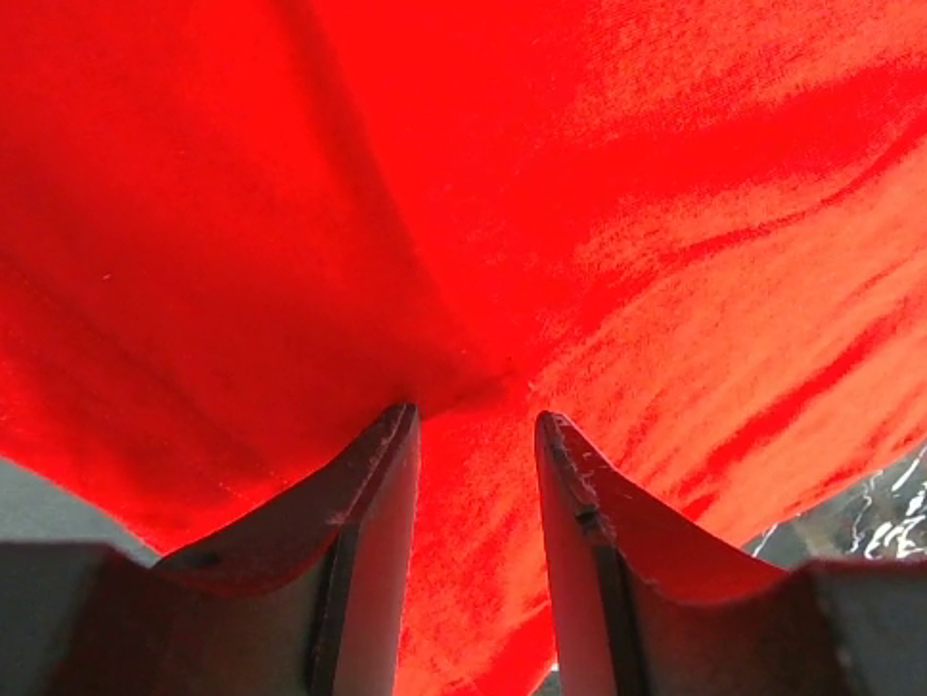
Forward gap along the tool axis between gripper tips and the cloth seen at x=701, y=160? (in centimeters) 3.3cm
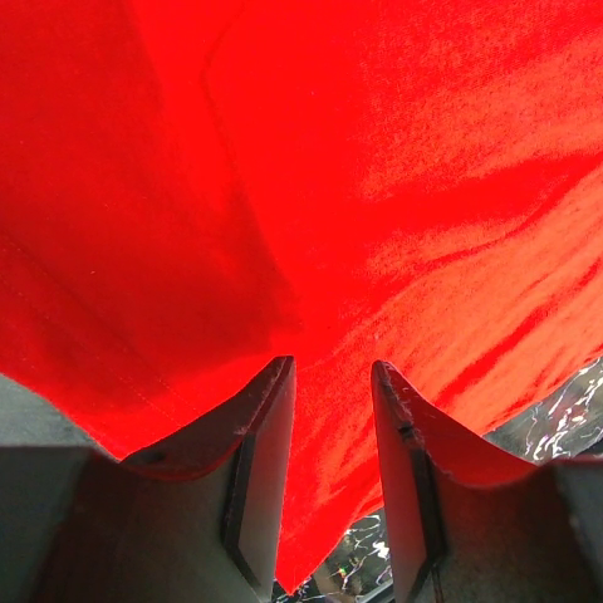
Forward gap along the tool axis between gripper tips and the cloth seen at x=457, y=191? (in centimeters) 4.9cm
